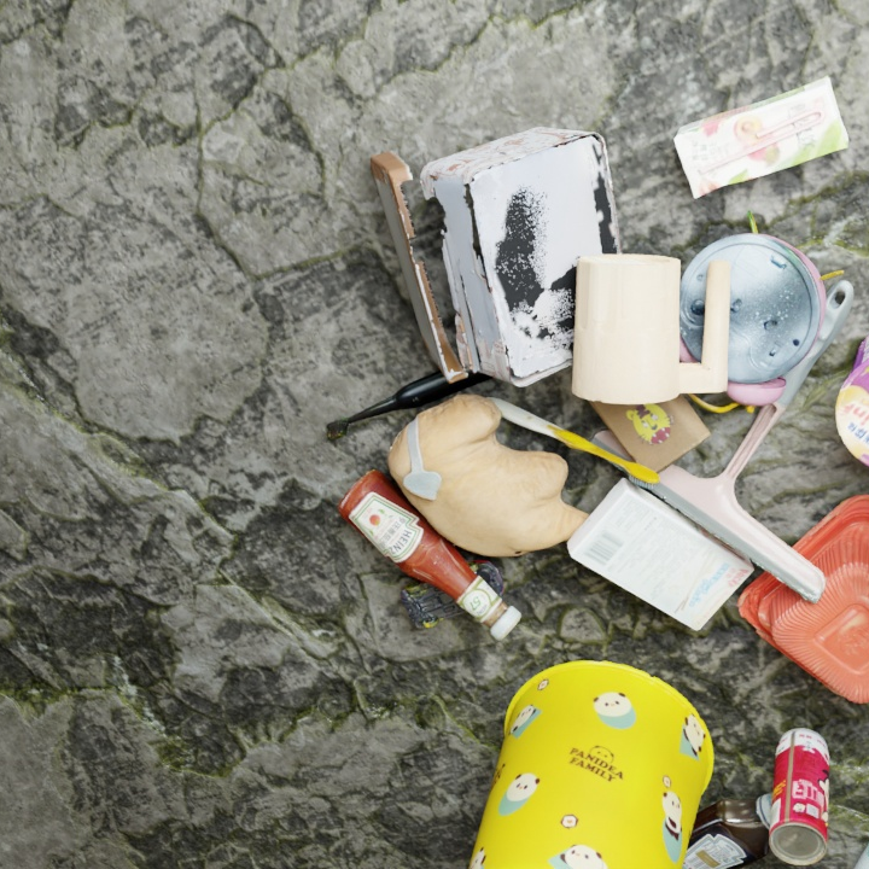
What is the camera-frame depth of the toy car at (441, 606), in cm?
112.3
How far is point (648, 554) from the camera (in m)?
1.006
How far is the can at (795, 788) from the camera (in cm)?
107.9
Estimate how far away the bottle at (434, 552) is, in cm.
107.4
